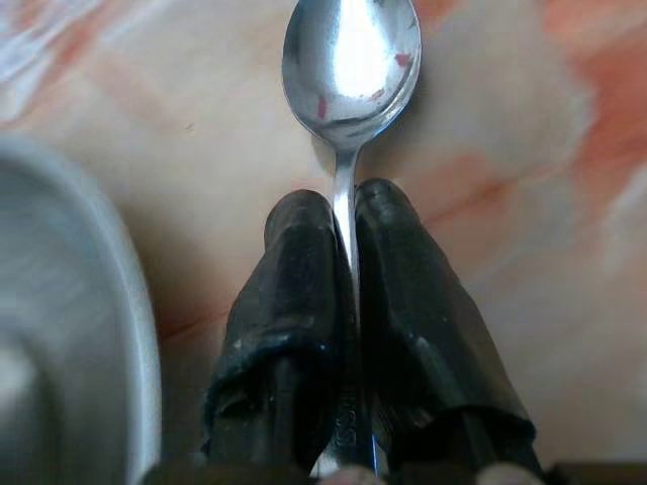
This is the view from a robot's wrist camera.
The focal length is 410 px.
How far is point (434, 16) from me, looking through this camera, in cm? It's about 13.1 centimetres away.
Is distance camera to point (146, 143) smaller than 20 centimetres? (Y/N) Y
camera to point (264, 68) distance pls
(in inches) About 5.7 inches from the camera.
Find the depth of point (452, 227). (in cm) Maybe 10.9 centimetres.
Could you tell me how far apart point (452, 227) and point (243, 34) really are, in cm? Looks like 11.1 centimetres.
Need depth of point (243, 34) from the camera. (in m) 0.155 metres.
